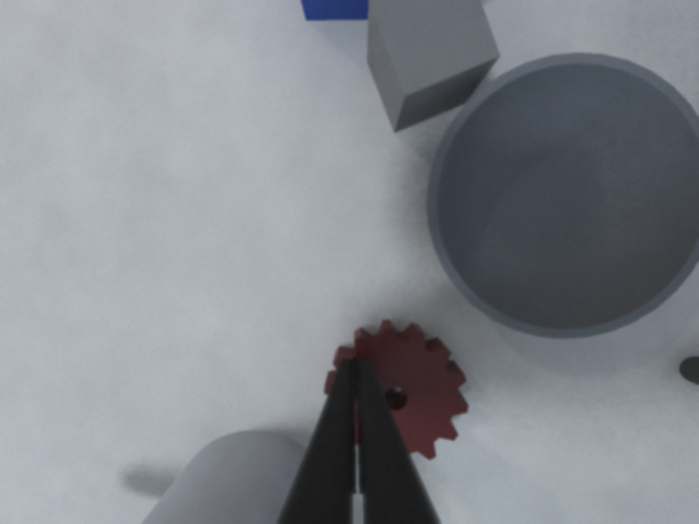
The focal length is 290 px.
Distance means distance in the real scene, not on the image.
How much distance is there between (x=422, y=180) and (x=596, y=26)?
82 mm

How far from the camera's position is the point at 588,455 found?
116mm

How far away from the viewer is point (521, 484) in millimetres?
118

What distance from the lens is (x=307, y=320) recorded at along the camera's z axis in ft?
0.384

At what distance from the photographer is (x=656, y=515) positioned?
0.381 ft

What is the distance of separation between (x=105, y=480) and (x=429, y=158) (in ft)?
0.623

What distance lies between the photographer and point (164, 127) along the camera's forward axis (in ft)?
0.375

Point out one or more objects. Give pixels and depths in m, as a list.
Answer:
- bowl (568, 195): 0.106 m
- cube (427, 56): 0.082 m
- gear (415, 378): 0.105 m

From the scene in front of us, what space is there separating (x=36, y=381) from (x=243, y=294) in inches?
3.83

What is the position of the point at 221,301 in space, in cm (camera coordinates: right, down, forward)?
(-5.2, 1.6, 11.8)

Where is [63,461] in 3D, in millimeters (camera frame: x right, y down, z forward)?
(-122, 85, 126)

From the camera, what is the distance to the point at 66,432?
125mm

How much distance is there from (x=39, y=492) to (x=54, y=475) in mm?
11

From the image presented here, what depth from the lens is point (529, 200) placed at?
0.106 m

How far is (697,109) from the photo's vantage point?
0.347 feet
